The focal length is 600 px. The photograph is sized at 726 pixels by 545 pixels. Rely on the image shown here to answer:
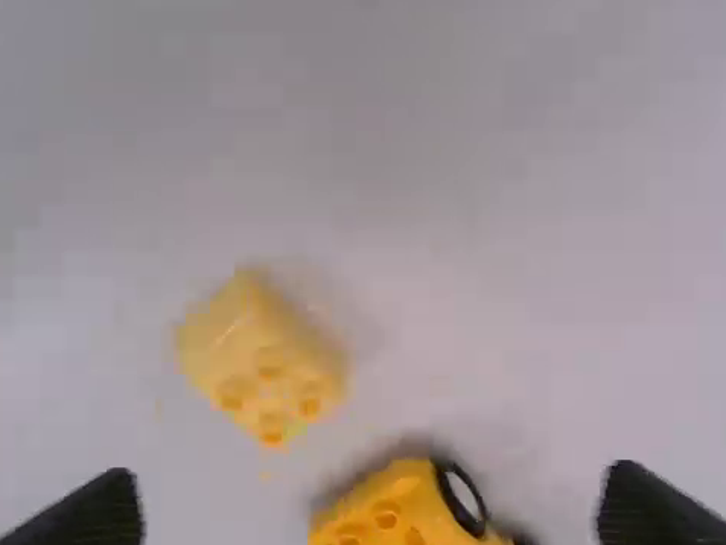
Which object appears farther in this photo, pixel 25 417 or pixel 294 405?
pixel 25 417

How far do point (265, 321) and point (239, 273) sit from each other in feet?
0.067

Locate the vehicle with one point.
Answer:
(394, 542)

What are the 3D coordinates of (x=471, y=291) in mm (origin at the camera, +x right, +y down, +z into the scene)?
(32, 6, 176)

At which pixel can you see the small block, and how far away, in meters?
(264, 361), 0.166 meters

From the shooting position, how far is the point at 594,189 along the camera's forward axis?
163mm

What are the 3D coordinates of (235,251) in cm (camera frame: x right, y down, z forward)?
(-3.7, -0.6, 17.4)

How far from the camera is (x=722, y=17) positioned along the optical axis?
145mm

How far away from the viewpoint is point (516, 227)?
168mm

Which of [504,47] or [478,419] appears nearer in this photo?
[504,47]

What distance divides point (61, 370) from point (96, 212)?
0.191ft

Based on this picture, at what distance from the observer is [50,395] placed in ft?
0.645

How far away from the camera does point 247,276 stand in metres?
0.177

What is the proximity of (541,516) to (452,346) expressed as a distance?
0.079 meters

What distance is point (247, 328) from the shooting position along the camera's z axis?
0.537ft

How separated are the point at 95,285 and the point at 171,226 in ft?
0.106

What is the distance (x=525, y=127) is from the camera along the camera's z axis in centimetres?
15.7

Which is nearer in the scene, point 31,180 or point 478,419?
point 31,180

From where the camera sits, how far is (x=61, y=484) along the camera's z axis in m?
0.212
